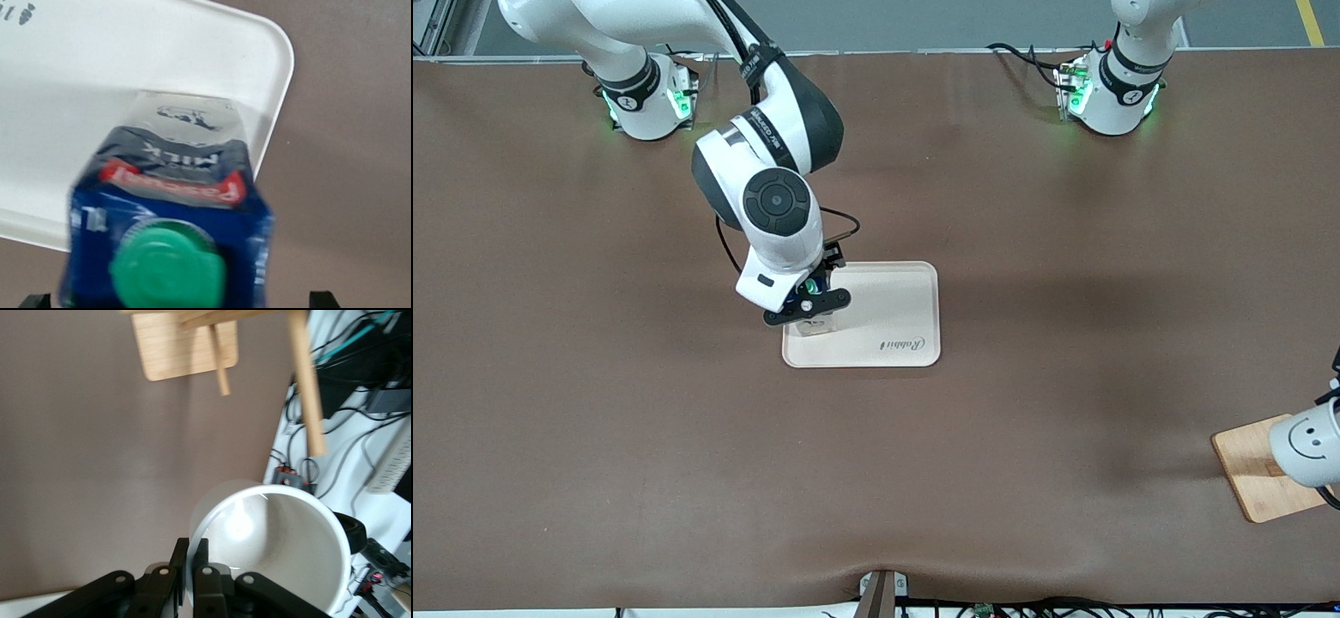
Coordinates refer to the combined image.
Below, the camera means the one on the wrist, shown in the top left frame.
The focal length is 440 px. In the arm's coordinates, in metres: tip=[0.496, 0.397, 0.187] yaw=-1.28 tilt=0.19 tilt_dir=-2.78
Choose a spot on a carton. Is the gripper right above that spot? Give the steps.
Carton: pixel (166, 264)
Spot straight below the gripper: (180, 299)
Error right in the image ≈ -0.003 m
Error up in the image ≈ 0.027 m
Image right, in the arm's axes = (cos(yaw), sin(yaw)) = (cos(-1.28), sin(-1.28)) = (0.287, -0.958)
Image up, in the arm's axes = (-sin(yaw), cos(yaw)) = (0.958, 0.287)
Move = error right × image right + error up × image up = -0.003 × (0.287, -0.958) + 0.027 × (0.958, 0.287) = (0.025, 0.011) m
Goal = tip + move = (0.496, 0.397) + (0.025, 0.011) = (0.521, 0.408) m
Length of the move = √(0.025² + 0.011²) = 0.027 m
Lined up (within 0.02 m)? 0.027 ≥ 0.02, so no
